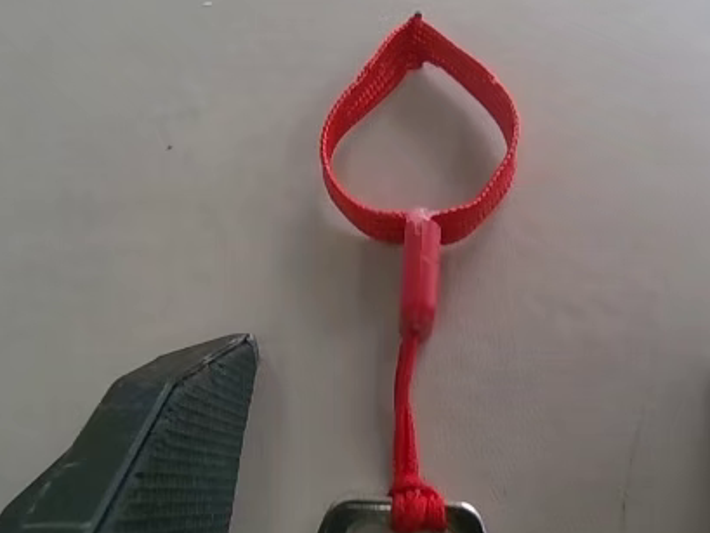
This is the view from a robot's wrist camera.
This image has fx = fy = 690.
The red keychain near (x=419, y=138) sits 12.1 cm from the camera.
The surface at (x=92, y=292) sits 11.7 cm from the camera.
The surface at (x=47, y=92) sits 13.5 cm from the camera.
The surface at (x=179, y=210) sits 12.2 cm from the camera.
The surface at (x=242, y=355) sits 9.8 cm from the camera.
